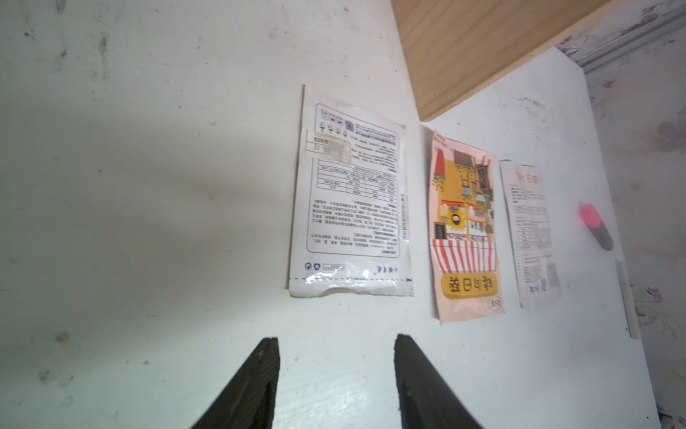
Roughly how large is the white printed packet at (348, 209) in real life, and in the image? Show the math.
Physical span: about 14.4 cm
Edge pixels: (347, 104), (350, 291)
Span in pixels = sqrt((350 - 347)^2 + (291 - 104)^2) = 187 px
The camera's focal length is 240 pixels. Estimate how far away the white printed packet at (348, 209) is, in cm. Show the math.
Distance from the camera = focal length * physical span / span in pixels = 240 * 14.4 / 187 = 18.5 cm
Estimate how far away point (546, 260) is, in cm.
32.9
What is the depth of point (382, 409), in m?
0.18
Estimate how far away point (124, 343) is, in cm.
11.8
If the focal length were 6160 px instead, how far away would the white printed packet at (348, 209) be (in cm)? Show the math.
Distance from the camera = focal length * physical span / span in pixels = 6160 * 14.4 / 187 = 474.4 cm
